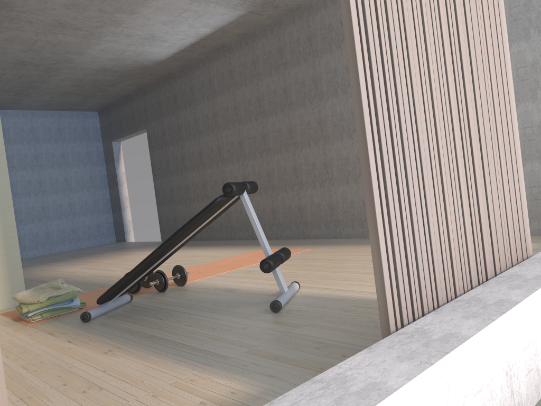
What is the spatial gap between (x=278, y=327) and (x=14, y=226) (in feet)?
8.79

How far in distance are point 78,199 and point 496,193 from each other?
29.5ft

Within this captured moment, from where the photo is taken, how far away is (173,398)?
1632mm

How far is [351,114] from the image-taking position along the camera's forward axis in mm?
5188

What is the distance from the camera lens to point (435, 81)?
1.54 meters

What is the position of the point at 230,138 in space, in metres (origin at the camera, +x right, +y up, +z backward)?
(-0.58, 0.93, -6.76)

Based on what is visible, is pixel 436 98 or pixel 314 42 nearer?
pixel 436 98

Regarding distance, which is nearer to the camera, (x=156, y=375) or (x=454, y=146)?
(x=454, y=146)

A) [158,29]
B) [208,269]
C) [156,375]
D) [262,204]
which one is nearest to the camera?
[156,375]

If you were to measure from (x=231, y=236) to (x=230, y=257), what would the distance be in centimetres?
192

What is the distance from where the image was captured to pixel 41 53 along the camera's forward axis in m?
5.94

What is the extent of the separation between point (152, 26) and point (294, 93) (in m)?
1.86

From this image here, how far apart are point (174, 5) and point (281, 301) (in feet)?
12.3

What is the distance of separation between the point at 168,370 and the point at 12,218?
8.66 ft

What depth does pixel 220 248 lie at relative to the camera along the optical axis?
20.2 feet

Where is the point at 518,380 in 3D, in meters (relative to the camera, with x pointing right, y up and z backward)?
(0.69, -0.49, -1.30)

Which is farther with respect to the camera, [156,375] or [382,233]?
[156,375]

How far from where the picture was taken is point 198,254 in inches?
227

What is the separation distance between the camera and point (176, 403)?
5.20 ft

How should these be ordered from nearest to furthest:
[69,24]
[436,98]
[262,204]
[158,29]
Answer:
1. [436,98]
2. [69,24]
3. [158,29]
4. [262,204]

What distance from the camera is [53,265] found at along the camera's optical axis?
6707 mm

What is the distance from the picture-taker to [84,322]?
2.93 metres

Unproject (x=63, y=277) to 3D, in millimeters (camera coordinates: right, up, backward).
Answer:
(-2338, -837, -5282)
